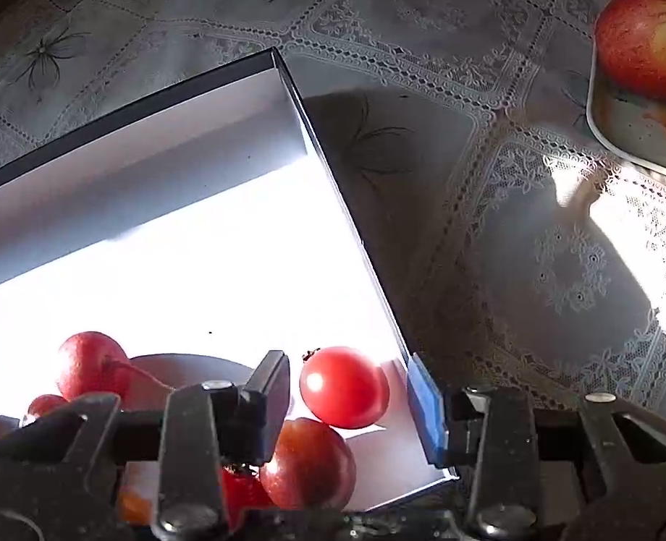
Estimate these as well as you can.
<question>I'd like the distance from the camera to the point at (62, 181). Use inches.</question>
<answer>Maybe 10.6 inches.</answer>
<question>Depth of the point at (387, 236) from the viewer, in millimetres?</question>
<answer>Roughly 251 millimetres.</answer>
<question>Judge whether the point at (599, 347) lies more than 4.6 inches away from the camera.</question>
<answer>yes</answer>
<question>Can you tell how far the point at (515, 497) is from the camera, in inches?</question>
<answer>The camera is 2.5 inches from the point at (515, 497).</answer>
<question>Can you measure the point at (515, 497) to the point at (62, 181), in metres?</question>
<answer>Close to 0.279 metres.</answer>
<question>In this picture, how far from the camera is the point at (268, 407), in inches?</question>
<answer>Roughly 4.2 inches.</answer>
